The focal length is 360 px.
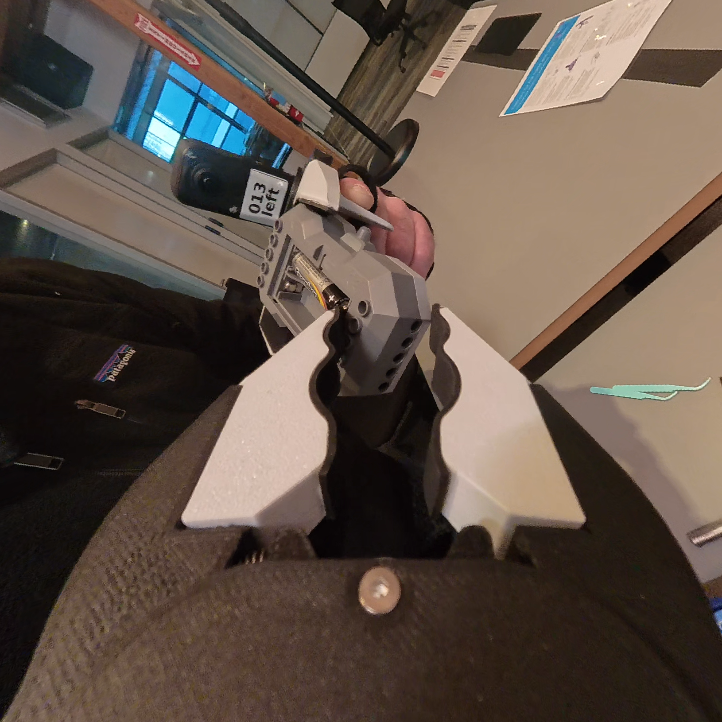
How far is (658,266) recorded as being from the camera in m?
0.474

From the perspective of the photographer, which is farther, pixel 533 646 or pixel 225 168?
pixel 225 168

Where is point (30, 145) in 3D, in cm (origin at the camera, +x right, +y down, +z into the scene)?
(-258.4, -172.7, 293.3)

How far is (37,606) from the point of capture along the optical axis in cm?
22.5

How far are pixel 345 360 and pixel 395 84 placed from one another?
5356mm

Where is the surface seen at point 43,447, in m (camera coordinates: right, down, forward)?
(-0.227, 0.060, 0.280)

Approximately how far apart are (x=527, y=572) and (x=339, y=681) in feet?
0.093

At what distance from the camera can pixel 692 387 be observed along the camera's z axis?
0.392m

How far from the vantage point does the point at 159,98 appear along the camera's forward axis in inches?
170.44

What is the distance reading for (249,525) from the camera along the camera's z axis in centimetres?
6.5

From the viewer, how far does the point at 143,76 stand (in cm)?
403.7

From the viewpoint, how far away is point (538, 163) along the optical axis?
618 mm

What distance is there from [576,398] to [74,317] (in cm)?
61.2

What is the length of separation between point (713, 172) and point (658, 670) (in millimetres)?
570

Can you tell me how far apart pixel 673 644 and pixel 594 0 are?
3.448 feet

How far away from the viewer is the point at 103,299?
1.297ft

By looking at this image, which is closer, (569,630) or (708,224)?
(569,630)

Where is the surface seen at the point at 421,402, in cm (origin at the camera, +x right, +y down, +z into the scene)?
(28.9, 17.7, 161.5)

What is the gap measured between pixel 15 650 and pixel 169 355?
9.11 inches

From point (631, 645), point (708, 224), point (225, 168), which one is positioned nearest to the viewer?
point (631, 645)

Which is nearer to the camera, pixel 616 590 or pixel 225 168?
pixel 616 590

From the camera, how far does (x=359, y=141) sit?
4684mm

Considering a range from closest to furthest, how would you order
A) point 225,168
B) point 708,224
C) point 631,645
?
point 631,645
point 225,168
point 708,224
